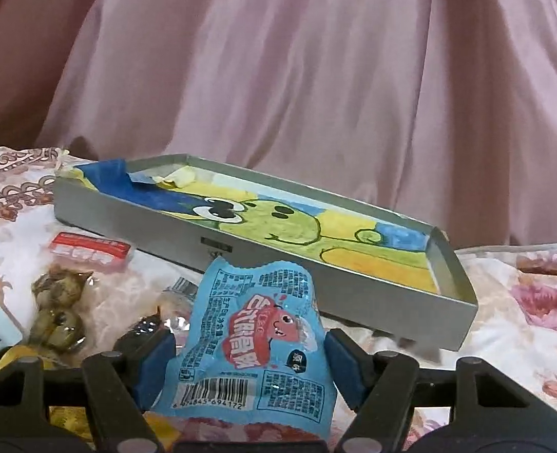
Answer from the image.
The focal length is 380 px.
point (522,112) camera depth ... 15 in.
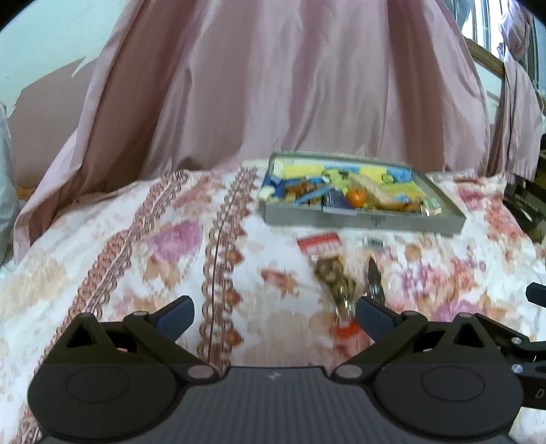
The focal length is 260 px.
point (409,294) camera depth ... 12 in.
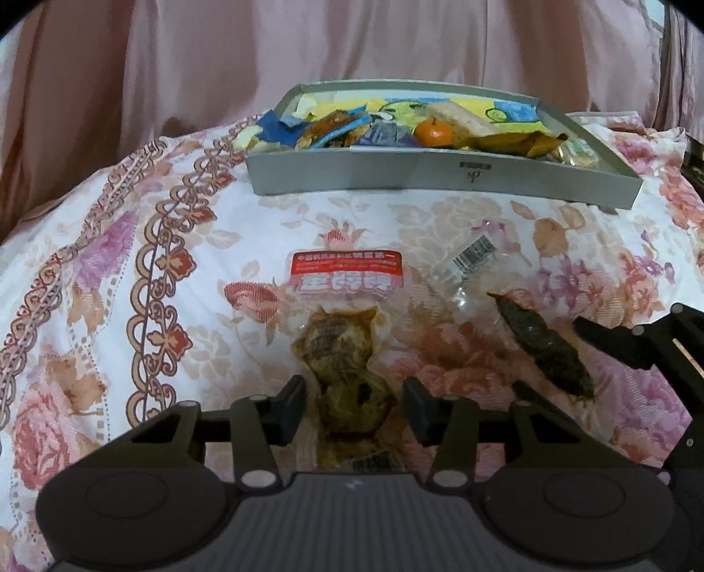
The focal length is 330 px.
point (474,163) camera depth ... 8 in.
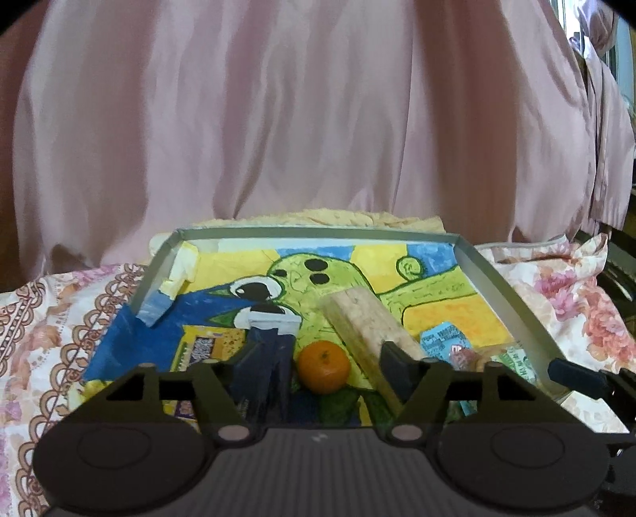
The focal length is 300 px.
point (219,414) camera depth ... 3 in.
